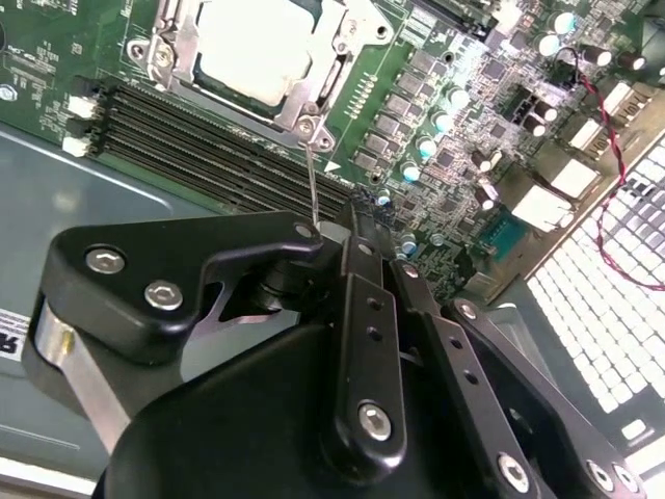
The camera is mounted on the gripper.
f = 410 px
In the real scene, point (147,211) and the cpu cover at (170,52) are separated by 8 cm, point to point.
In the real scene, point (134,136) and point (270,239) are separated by 14 cm, point to point.
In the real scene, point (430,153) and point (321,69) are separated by 6 cm, point to point.
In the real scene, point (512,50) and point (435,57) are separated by 3 cm, point to point.
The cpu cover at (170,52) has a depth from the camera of 18 cm.
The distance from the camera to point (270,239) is 10 cm.
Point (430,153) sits 20 cm from the camera.
